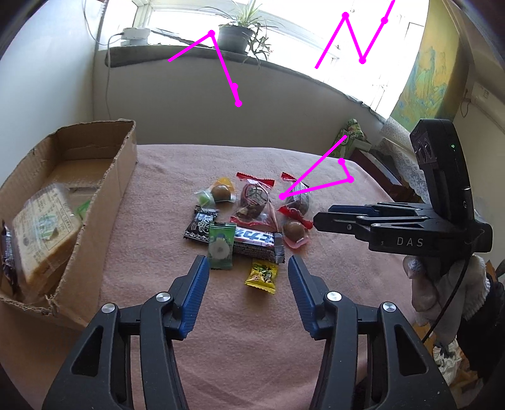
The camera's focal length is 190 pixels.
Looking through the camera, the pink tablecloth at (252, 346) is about 0.129 m away.
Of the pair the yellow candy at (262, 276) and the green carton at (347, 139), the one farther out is the green carton.
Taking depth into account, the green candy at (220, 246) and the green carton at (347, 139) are 0.997 m apart.
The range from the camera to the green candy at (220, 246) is 0.176 m.
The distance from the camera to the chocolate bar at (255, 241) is 0.189 m.
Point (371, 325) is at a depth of 0.060 m.
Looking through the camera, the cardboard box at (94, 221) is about 0.115 m away.
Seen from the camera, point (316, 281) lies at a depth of 0.090 m.
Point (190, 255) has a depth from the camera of 0.180 m.
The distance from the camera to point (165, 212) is 0.207 m.
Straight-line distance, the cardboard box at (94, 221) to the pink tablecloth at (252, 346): 0.160 m.
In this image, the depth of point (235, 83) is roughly 0.612 m.
